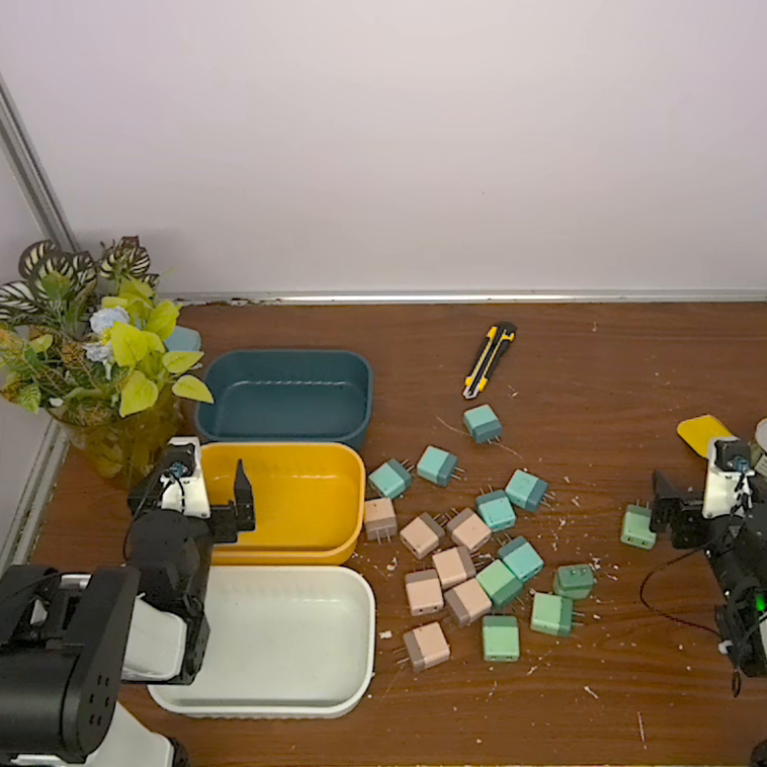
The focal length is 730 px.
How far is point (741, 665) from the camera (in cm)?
70.3
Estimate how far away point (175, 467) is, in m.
0.776
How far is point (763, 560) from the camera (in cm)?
70.9
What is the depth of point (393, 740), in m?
0.806
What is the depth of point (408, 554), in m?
0.941
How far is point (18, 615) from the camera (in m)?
0.498
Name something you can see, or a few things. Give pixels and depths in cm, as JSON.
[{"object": "teal plug", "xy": [484, 423], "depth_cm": 104.4}, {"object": "teal storage bin", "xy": [254, 394], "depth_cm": 110.5}, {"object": "potted green plant", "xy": [96, 346], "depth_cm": 82.6}, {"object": "yellow black utility knife", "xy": [498, 339], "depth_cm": 115.6}]
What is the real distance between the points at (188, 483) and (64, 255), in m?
0.367
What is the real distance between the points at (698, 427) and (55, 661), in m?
0.883
